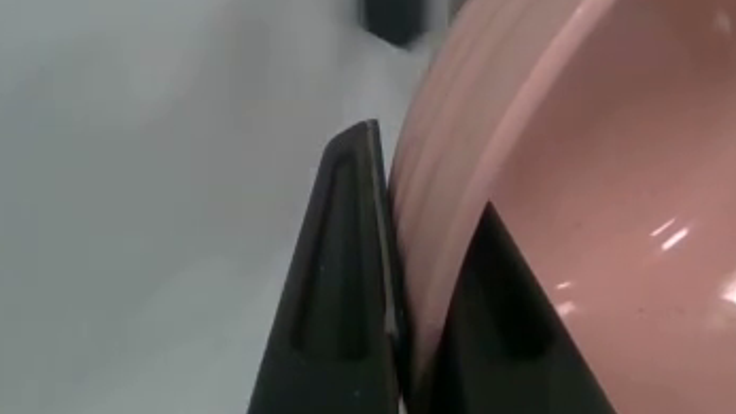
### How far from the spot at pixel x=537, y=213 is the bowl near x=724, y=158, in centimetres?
4.8

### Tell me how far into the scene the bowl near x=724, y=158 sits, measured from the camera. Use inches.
6.3

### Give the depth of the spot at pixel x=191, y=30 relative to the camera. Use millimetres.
168

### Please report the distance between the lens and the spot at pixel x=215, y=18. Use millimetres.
171

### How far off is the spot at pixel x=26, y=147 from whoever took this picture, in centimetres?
15.2

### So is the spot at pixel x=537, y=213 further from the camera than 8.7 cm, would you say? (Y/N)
Y

